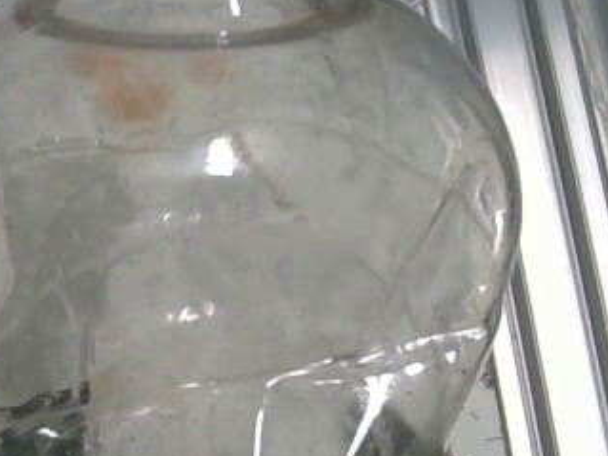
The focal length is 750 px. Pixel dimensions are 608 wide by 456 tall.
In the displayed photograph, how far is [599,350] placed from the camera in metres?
0.321

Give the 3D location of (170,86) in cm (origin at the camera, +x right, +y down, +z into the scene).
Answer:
(-5.8, -6.0, 32.5)

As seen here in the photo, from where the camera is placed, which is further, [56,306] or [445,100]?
[445,100]

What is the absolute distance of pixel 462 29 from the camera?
1.167ft

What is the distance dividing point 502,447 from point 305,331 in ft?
0.306

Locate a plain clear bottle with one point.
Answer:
(218, 296)

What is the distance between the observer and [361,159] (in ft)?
1.064

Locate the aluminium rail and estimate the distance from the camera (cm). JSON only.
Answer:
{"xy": [561, 144], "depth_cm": 34.3}

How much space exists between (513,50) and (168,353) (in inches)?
7.97

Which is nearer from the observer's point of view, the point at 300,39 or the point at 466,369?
the point at 466,369

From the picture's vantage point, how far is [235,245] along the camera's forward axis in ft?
1.021

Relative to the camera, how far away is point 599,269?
329 millimetres

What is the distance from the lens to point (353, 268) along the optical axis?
1.034ft

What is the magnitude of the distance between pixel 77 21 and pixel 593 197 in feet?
0.776

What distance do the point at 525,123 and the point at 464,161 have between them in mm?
37

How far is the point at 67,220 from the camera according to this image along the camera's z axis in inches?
12.02

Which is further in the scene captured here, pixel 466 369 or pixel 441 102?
pixel 441 102

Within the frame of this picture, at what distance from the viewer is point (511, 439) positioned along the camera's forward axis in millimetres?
310

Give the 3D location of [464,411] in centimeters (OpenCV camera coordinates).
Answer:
(6.6, 7.6, 31.2)
